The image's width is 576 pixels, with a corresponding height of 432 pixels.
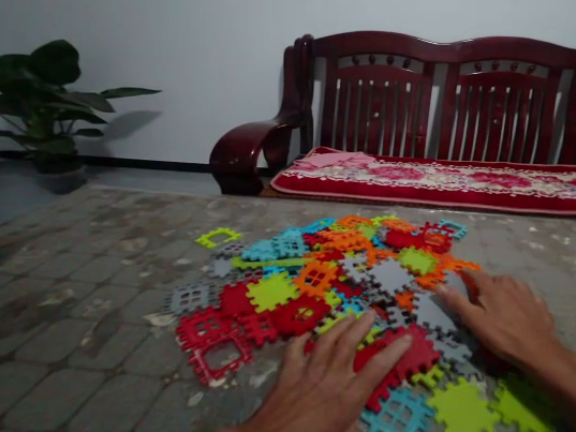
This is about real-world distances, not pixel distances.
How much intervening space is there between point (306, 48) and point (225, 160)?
0.670 meters

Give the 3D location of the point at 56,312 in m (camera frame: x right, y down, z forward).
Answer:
(-0.257, 0.137, 0.536)

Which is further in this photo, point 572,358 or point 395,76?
point 395,76

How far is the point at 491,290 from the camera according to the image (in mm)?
366

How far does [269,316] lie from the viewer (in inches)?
17.87

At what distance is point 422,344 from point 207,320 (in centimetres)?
24.8

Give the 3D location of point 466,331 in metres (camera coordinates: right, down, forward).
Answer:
(0.191, 0.165, 0.371)

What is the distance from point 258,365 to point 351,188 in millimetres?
663

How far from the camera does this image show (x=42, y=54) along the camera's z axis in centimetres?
155.0

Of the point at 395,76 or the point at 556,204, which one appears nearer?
the point at 556,204

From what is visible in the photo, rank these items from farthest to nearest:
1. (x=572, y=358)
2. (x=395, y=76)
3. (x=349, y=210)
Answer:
(x=395, y=76) > (x=349, y=210) > (x=572, y=358)

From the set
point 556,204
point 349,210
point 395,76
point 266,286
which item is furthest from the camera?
point 395,76

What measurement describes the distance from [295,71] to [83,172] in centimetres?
135.8

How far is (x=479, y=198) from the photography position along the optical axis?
0.868 metres

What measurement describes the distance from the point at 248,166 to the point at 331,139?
529 millimetres

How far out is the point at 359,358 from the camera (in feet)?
1.213

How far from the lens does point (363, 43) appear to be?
1.153 meters

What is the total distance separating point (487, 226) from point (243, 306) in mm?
426

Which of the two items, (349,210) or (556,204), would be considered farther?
(556,204)

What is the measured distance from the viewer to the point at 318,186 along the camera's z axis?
3.313 ft

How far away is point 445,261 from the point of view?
48.4 centimetres

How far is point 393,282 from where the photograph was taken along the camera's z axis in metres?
0.438

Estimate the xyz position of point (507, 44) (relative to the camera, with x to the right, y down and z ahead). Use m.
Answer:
(0.812, -0.855, 0.982)
